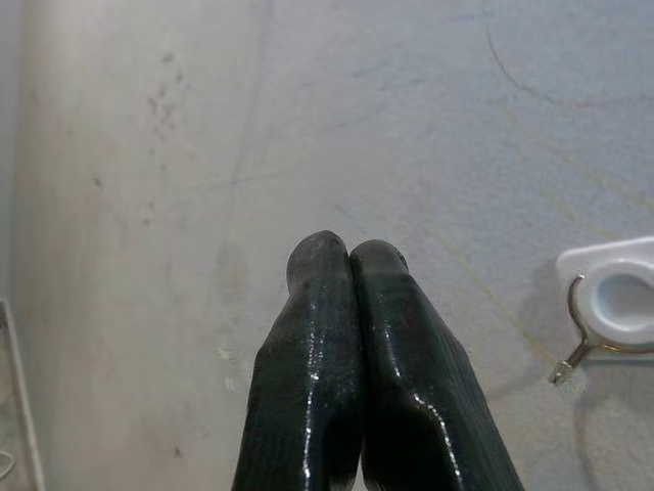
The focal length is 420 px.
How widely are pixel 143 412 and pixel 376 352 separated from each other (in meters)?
0.555

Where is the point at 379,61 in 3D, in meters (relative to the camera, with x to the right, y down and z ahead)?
(0.030, -0.109, 0.254)

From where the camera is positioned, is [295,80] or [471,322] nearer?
[471,322]

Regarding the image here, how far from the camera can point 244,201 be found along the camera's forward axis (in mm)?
360

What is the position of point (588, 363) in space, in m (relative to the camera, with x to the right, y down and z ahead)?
(0.106, 0.050, 0.171)

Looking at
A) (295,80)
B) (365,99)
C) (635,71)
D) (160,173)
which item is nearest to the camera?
(635,71)

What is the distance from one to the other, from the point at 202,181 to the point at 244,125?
0.284 feet

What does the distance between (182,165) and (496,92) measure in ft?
1.137

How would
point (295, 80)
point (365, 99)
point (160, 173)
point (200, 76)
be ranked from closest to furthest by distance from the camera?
point (365, 99) < point (295, 80) < point (200, 76) < point (160, 173)

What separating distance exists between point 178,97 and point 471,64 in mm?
356

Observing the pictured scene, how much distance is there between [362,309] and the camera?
73 mm

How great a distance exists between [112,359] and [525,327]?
612 mm

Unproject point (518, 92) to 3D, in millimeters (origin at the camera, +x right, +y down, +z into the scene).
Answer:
(88, -69, 193)

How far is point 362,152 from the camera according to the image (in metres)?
0.262

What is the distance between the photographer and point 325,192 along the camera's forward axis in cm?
28.6

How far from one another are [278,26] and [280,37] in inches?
0.41

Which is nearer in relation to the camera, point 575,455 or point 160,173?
point 575,455

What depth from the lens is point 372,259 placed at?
89 millimetres

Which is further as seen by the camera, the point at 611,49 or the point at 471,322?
the point at 471,322

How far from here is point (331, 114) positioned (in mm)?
283

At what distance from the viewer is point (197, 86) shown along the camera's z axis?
0.431m

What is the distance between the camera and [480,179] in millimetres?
205

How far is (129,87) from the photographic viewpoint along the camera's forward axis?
583mm
